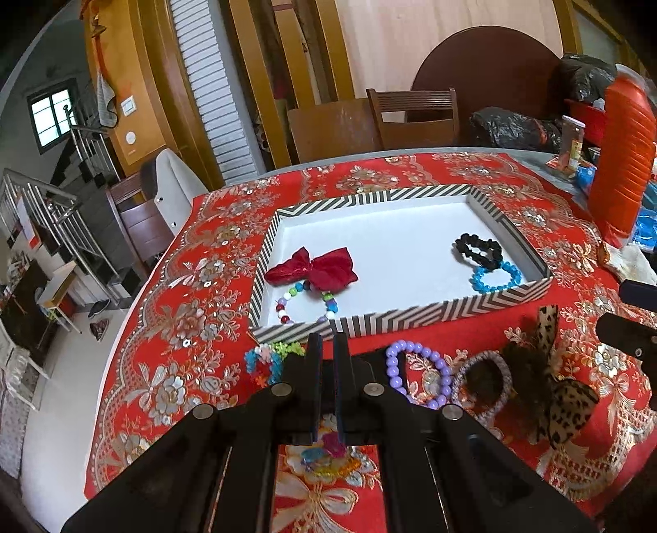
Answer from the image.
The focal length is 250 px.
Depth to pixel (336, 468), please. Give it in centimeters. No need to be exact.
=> Pixel (336, 468) is at a depth of 15 centimeters.
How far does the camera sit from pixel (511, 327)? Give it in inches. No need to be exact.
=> Pixel (511, 327) is at a depth of 8 inches.
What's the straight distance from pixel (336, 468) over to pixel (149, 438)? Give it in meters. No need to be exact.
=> The 3D distance between pixel (336, 468) and pixel (149, 438) comes to 0.21 meters.
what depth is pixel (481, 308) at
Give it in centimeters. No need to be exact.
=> The depth of pixel (481, 308) is 22 centimeters.
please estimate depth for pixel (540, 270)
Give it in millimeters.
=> Looking through the camera, pixel (540, 270) is about 217 millimeters away.
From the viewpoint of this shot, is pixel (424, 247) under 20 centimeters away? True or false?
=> false
